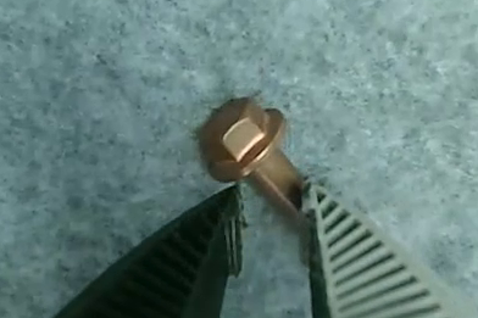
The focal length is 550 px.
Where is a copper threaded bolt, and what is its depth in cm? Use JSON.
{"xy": [240, 135], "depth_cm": 12.0}
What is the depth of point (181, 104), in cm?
12.5
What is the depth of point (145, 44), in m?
0.12
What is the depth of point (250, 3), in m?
0.12
